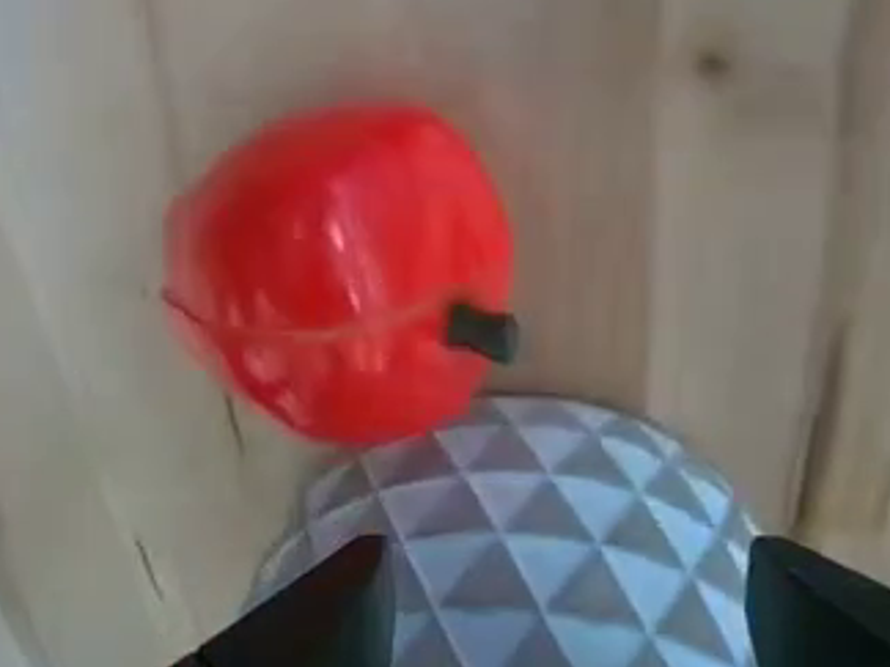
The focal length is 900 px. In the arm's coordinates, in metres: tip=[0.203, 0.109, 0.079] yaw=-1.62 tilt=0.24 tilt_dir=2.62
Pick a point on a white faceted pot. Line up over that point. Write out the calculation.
White faceted pot: at (558, 660)
Where the gripper would land: (611, 279)
Gap right in the picture ≈ -0.005 m
Gap up in the picture ≈ -0.024 m
Picture right, in the arm's axes = (cos(yaw), sin(yaw)) = (cos(-1.62), sin(-1.62)) = (-0.049, -0.999)
Picture up, in the arm's axes = (-sin(yaw), cos(yaw)) = (0.999, -0.049)
Move = gap right × picture right + gap up × picture up = -0.005 × (-0.049, -0.999) + (-0.024) × (0.999, -0.049) = (-0.024, 0.006) m
Goal = tip + move = (0.203, 0.109) + (-0.024, 0.006) = (0.179, 0.115) m
Distance to move = √((-0.024)² + 0.006²) = 0.025 m
Lined up before the move (within 0.02 m)? 0.025 ≥ 0.02, so no
